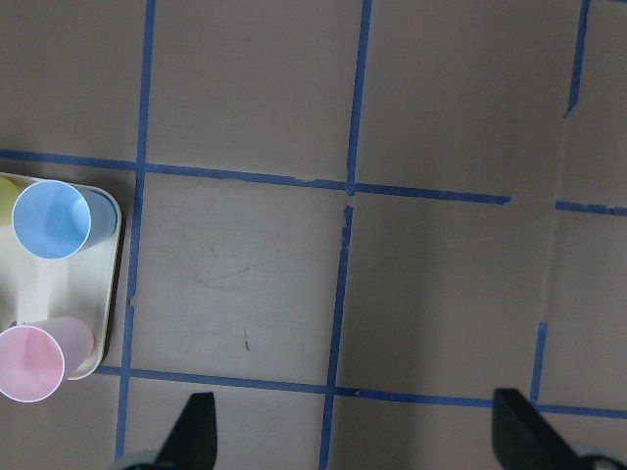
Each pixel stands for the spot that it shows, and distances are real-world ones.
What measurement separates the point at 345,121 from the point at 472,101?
5.64 inches

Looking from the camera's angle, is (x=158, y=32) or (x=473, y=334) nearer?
(x=158, y=32)

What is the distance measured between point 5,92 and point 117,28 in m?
0.14

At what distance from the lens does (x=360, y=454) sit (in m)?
0.55

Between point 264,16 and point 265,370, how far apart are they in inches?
15.72

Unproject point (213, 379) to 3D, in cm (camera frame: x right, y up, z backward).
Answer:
(-12.7, -17.0, -53.5)

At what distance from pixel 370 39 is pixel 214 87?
0.18m

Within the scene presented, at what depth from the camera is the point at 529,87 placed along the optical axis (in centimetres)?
50.7

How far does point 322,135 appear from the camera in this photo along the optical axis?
511mm

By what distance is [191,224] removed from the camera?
0.52 meters

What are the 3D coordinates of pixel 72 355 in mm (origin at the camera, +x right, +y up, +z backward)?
(-251, -123, -460)

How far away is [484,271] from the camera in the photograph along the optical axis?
1.735 feet

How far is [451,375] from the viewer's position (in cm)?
54.1

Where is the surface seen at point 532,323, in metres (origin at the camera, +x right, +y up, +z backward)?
(0.248, -0.105, -0.536)

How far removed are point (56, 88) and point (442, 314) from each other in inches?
19.80

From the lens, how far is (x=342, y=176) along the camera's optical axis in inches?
20.30

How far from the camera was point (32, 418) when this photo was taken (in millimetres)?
537

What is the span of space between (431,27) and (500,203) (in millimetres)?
209

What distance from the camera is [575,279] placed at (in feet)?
1.74
